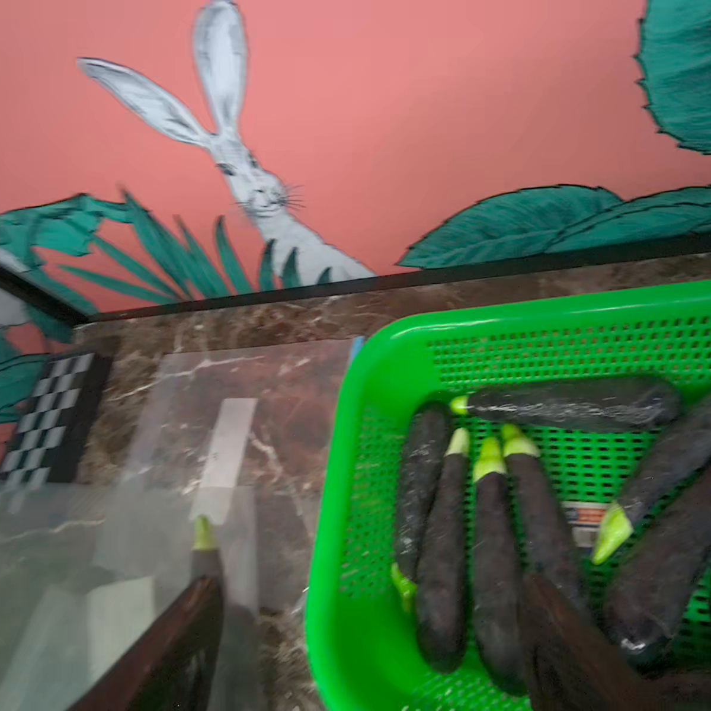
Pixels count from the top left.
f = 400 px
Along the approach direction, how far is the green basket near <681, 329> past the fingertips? Estimated 0.187 m.
